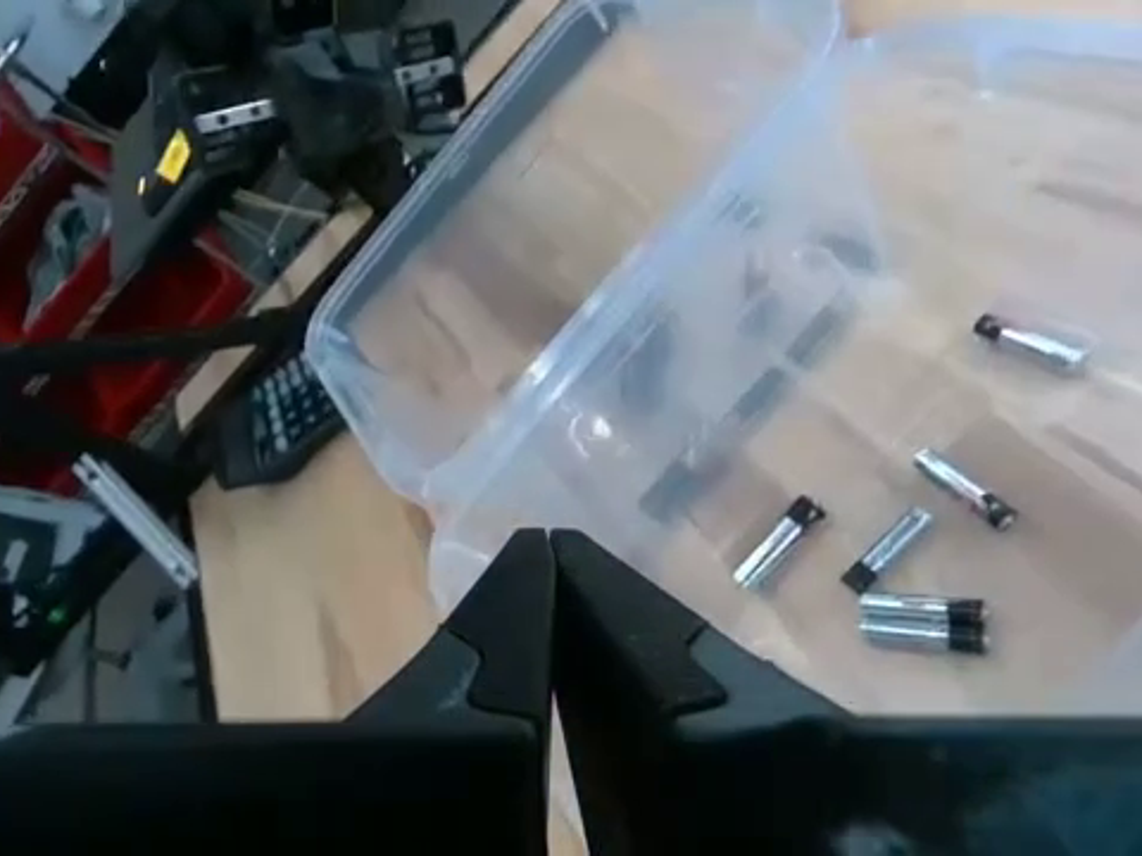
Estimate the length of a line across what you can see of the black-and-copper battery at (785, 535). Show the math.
True size ≈ 5.0 cm
Opposite edges: (741, 586), (815, 502)
Size in the image = √((815 − 741)² + (586 − 502)²) = 112 px
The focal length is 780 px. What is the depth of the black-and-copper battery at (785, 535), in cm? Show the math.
Distance = focal length × true size / size in the image = 780 × 5.0 / 112 = 34.8 cm
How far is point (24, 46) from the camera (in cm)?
227.6
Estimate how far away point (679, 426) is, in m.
0.421
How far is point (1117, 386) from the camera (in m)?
0.294
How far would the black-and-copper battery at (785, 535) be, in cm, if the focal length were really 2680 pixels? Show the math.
Distance = focal length × true size / size in the image = 2680 × 5.0 / 112 = 119.6 cm
